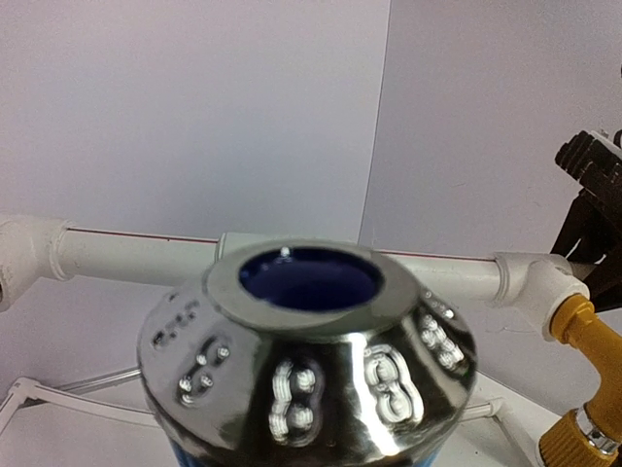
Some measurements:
Q: Could you figure out which of the point at (202, 24) and the point at (493, 373) is farther away?
A) the point at (202, 24)
B) the point at (493, 373)
A: B
Q: Could you figure out which of the point at (272, 24) and the point at (57, 400) is farther away?
A) the point at (57, 400)
B) the point at (272, 24)
A: B
Q: Could you figure out which of the point at (124, 331) and the point at (447, 204) is farther away?
A) the point at (124, 331)
B) the point at (447, 204)
A: B
Q: From where this photo was taken, how far away is the point at (103, 363)?
A) 0.985 metres
B) 0.509 metres
A: B
